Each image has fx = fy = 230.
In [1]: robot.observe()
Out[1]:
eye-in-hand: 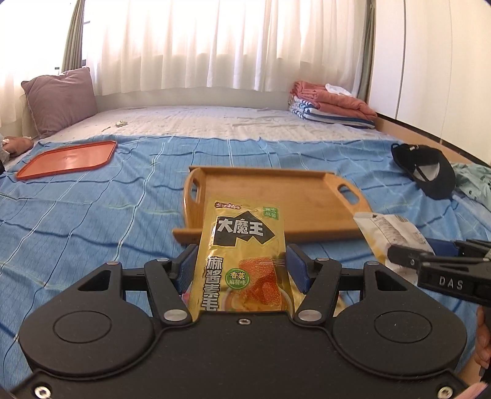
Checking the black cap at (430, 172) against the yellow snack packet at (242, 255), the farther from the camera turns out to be the black cap.
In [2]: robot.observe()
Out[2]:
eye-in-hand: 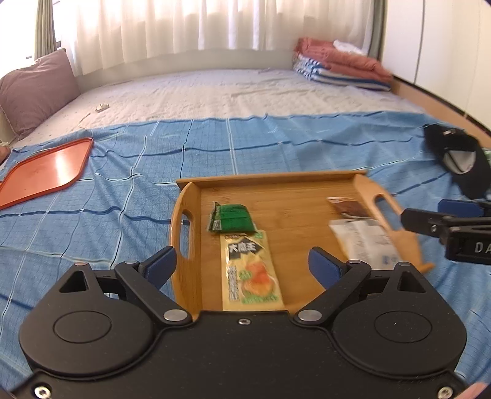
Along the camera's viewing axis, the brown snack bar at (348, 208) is 343 millimeters out.
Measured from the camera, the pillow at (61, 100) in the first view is 964 millimeters away.
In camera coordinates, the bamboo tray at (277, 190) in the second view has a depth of 398 millimeters.
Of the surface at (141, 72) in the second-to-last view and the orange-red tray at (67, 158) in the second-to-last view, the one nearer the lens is the orange-red tray at (67, 158) in the second-to-last view.
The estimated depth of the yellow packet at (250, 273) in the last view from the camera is 264 millimeters.
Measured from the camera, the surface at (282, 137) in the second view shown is 529 millimeters away.
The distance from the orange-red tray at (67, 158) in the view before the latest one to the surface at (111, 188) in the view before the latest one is 347 millimeters.
